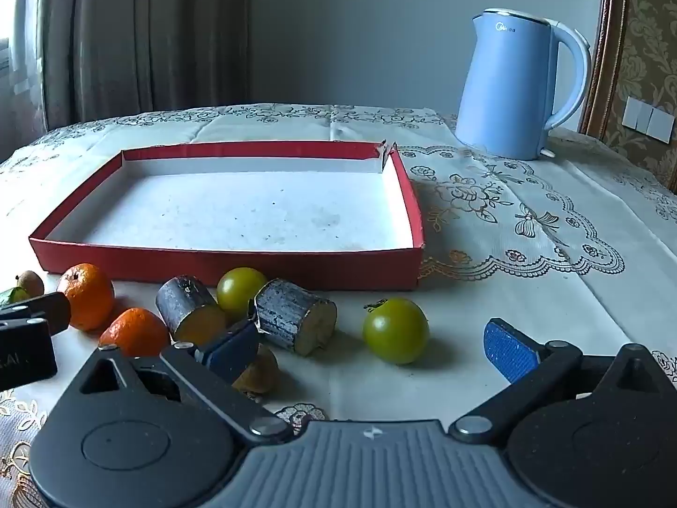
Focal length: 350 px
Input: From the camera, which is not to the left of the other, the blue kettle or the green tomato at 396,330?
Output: the blue kettle
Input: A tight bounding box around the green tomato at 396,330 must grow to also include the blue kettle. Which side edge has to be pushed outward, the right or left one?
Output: right
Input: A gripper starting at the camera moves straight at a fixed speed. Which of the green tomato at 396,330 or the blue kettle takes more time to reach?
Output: the blue kettle
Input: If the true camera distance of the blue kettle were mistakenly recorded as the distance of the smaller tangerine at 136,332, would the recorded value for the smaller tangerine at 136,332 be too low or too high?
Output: too high
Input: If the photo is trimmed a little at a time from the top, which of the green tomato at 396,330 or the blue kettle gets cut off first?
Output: the blue kettle
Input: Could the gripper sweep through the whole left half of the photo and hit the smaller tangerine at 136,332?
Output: yes
